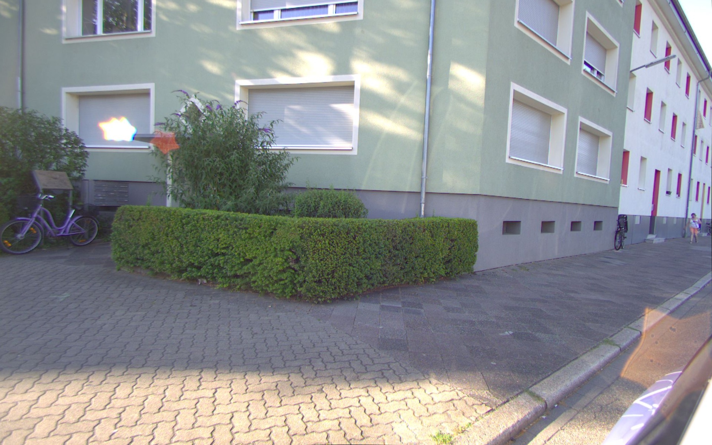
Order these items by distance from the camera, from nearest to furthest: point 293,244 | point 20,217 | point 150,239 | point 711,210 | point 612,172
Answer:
point 293,244 < point 150,239 < point 20,217 < point 612,172 < point 711,210

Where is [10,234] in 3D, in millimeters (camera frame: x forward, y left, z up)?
(6859, 6352, -287)

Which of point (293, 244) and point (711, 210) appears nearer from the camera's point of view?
point (293, 244)

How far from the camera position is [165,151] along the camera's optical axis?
607 cm

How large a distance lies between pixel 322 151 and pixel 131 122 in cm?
584

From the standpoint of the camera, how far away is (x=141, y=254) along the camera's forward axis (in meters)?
5.58

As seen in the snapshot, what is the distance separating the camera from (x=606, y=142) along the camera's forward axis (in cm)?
1280

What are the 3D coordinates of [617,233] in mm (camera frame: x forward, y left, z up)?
(13696, -9899, -538)

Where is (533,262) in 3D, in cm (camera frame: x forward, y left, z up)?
(912, -452, -105)

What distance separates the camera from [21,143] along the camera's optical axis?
7302mm

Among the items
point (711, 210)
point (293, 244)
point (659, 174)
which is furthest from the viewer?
point (711, 210)

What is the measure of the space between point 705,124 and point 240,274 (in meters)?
32.7

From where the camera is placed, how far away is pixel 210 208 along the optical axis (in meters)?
5.94

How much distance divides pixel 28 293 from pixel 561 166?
1136cm

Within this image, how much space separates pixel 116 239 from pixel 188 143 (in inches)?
72.7

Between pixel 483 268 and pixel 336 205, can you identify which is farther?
pixel 483 268

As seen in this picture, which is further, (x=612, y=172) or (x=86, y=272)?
(x=612, y=172)

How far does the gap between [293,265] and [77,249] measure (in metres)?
5.43

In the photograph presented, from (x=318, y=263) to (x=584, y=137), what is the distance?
1115 centimetres

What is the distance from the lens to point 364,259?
5251mm

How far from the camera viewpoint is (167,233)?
5410 millimetres

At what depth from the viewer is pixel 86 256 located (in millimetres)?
6875

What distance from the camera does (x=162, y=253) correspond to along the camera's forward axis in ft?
17.9
